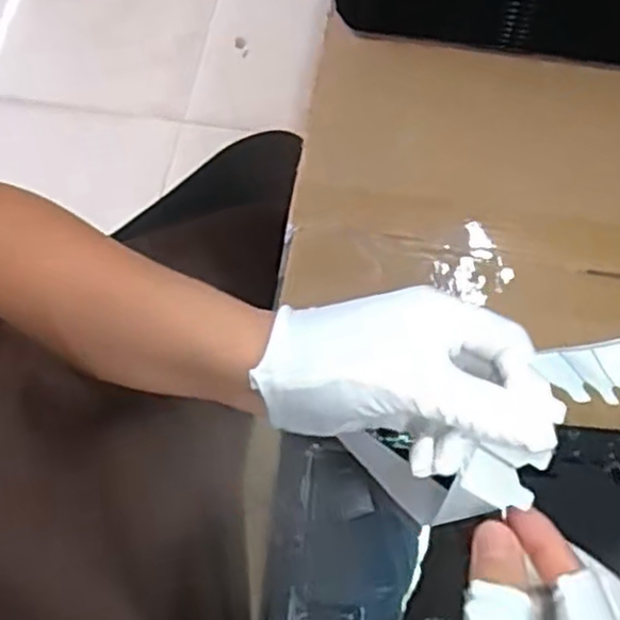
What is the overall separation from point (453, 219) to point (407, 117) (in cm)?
8.8

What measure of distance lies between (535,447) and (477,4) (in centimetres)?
33.9

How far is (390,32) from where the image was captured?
556 millimetres

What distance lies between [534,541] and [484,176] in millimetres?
287

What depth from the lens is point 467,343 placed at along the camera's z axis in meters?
0.34

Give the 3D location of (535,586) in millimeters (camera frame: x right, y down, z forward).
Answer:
(94, 111, 335)

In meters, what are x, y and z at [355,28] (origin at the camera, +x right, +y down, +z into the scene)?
(0.036, -0.223, 0.561)

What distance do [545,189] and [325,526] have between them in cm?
27.2

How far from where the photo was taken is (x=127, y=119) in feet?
4.61

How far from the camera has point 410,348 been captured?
1.101 feet

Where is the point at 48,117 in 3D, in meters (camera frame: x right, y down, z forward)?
(-0.506, -0.377, 1.414)

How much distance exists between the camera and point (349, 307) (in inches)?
13.75

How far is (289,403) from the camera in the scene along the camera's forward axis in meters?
0.34

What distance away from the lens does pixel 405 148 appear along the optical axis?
1.804 feet

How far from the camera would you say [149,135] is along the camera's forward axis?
4.652ft

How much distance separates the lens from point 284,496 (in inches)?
17.88
